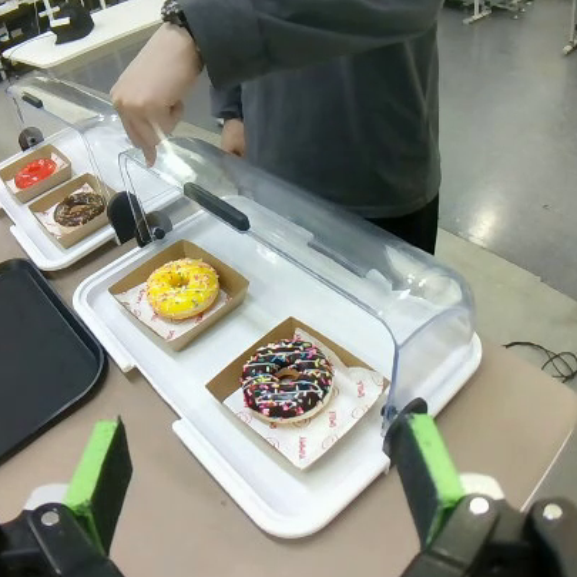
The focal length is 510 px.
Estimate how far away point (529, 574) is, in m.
0.081
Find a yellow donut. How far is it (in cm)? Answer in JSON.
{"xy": [181, 287], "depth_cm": 64.0}
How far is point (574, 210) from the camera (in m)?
1.936
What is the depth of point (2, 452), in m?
0.518
